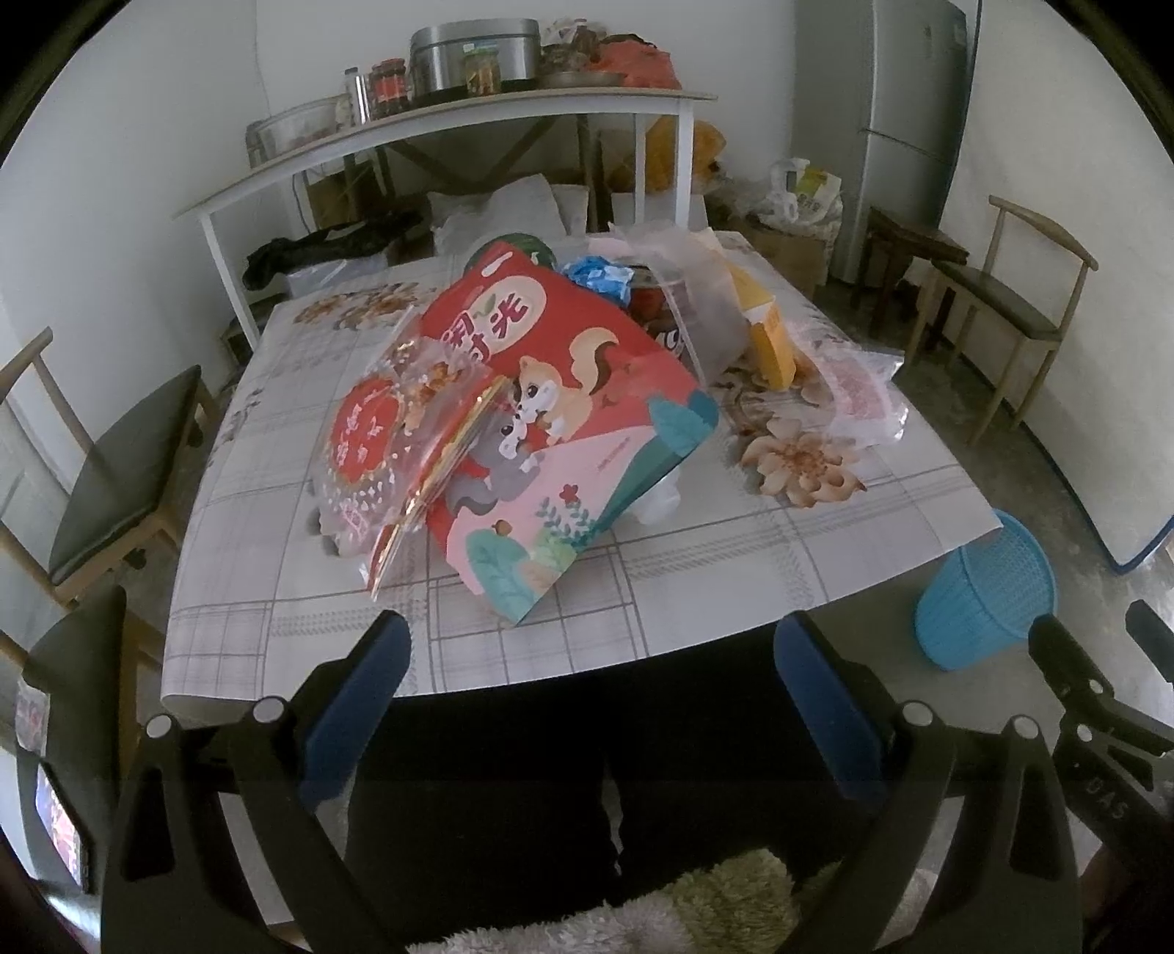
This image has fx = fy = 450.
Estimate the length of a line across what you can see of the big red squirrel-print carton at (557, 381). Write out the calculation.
Actual size ≈ 12.3 cm
Endpoints: (444, 492), (625, 315)
Apparent size = √((625 − 444)² + (492 − 315)²) = 253 px
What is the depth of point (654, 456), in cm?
18.3
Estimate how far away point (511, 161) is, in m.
1.341
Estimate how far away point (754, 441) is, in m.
0.279
